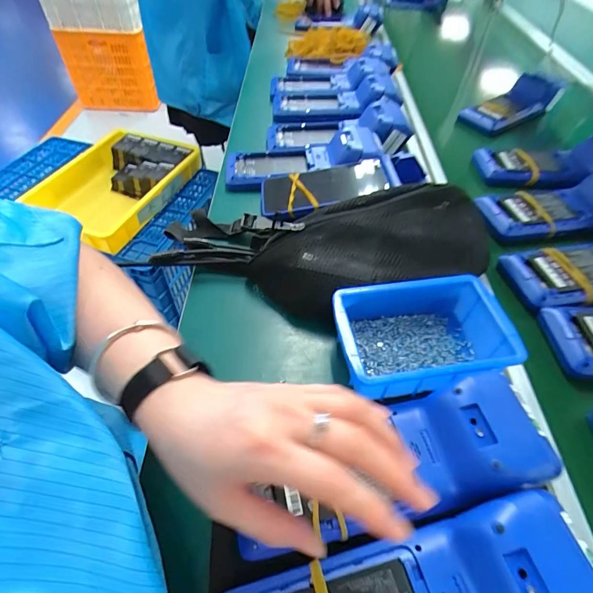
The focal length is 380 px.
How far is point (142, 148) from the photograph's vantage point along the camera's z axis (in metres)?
1.031

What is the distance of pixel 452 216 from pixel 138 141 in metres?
0.925

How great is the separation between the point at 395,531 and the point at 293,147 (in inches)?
20.59

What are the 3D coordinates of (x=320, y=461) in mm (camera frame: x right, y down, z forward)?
(12, 80, 184)

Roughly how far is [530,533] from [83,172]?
1.185 meters

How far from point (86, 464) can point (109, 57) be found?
193.2 cm

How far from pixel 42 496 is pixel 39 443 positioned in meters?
0.023

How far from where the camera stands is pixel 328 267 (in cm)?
37.6

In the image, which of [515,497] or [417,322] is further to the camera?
[417,322]

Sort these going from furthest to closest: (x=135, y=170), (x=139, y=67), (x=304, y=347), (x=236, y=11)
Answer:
(x=139, y=67) > (x=135, y=170) > (x=236, y=11) > (x=304, y=347)

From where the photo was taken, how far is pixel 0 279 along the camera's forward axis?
0.703ft

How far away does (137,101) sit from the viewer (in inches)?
68.57

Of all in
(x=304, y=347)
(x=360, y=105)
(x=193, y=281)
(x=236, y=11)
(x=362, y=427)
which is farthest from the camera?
(x=236, y=11)

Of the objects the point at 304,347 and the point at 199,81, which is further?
the point at 199,81

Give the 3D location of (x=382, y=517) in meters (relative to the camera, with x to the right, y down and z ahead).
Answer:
(0.041, 0.105, 0.180)

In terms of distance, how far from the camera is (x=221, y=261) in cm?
42.1

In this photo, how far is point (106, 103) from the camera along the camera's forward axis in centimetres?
175.9

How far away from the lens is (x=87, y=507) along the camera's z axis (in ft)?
0.586

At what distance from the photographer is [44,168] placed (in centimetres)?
108.9

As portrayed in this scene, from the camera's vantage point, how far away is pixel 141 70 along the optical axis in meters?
1.621

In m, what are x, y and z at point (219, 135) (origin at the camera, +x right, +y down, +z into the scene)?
(-0.231, -0.484, 1.144)

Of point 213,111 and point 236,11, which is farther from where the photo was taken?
point 213,111

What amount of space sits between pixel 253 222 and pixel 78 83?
1760mm
